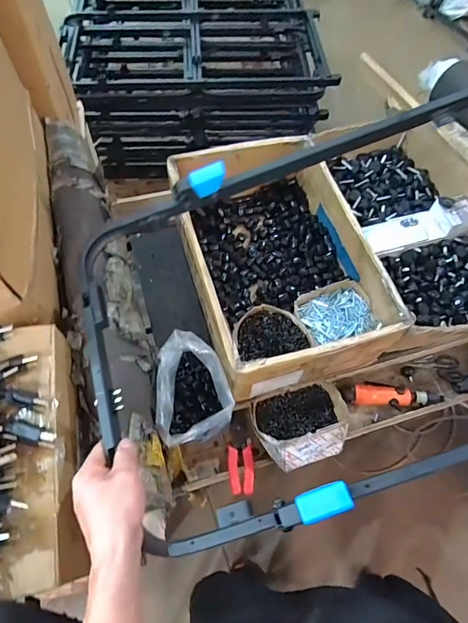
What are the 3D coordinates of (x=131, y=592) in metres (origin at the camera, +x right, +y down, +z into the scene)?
(-0.101, 0.278, 0.399)

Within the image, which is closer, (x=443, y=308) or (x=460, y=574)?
(x=443, y=308)

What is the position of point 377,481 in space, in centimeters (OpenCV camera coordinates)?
(15.9, 18.9, 44.8)

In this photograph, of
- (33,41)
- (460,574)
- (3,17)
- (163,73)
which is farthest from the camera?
(163,73)

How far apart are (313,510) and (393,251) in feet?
2.283

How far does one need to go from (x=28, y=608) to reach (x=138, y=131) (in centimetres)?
165.9

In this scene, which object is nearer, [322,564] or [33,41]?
[33,41]

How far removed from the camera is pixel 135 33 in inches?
74.99

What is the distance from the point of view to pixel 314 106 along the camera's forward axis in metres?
1.673

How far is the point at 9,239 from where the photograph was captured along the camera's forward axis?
56.7 cm

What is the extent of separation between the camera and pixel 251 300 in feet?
2.998

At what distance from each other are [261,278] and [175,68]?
1.494 metres

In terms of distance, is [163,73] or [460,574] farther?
[163,73]

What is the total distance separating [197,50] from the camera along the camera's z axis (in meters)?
1.619

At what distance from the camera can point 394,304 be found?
0.757m

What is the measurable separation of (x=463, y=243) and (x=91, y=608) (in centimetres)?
101.4

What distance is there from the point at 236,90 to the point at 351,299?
1201 mm

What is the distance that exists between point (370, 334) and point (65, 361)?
0.520 metres

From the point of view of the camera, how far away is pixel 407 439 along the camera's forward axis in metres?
1.430

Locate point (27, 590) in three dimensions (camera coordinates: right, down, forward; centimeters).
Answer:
(-23.4, 31.6, 45.8)

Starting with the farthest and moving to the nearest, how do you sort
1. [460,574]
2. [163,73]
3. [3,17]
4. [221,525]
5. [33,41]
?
[163,73] > [460,574] > [33,41] > [3,17] > [221,525]

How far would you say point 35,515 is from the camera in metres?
0.488

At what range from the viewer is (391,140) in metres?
1.119
